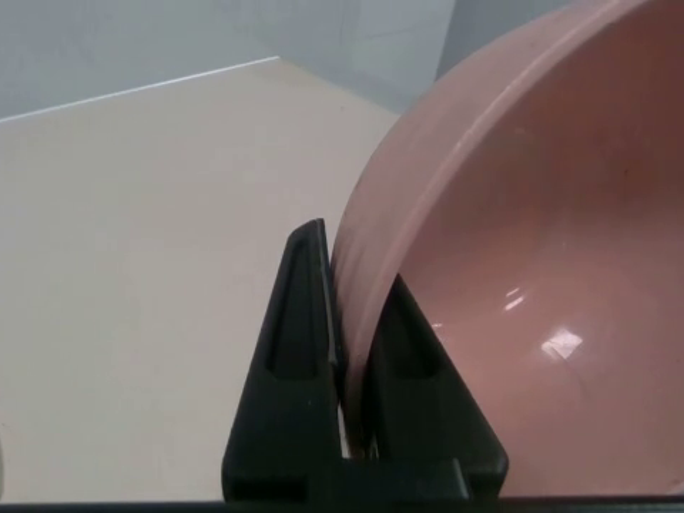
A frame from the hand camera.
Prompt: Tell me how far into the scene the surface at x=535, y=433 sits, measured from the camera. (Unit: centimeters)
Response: ~15.2 centimeters

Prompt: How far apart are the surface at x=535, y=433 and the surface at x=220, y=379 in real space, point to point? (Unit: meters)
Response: ~0.261 meters

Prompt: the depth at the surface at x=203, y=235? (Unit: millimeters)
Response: ~499 millimeters

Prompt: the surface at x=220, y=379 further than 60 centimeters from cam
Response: No

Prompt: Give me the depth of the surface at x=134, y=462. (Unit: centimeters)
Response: ~29.6 centimeters

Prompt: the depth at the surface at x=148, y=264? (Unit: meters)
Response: ~0.447 meters

